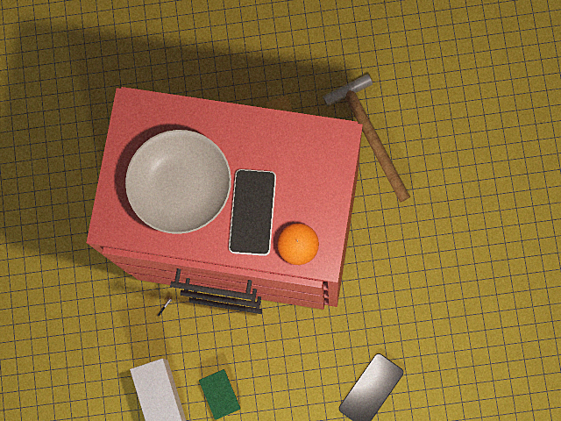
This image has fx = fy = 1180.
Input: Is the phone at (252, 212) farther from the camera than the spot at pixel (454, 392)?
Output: no
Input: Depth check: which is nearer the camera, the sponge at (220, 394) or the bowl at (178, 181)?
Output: bowl
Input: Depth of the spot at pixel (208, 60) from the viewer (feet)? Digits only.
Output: 8.6
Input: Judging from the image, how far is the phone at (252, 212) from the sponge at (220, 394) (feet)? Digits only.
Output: 1.7
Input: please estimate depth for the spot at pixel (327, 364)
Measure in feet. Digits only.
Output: 8.2
